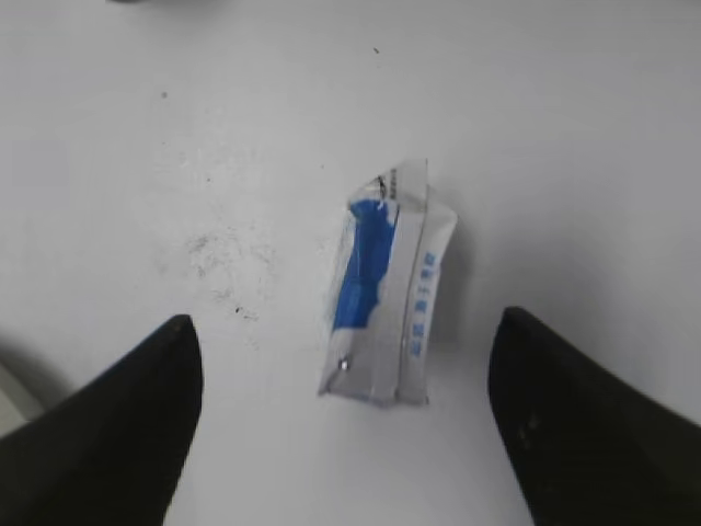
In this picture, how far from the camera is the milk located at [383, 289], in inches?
6.5
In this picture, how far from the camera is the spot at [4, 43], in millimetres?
244
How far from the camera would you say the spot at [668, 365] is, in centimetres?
25.2
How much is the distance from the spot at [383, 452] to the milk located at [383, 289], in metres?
0.124
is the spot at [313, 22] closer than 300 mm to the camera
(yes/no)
Yes
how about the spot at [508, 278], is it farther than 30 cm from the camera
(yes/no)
No
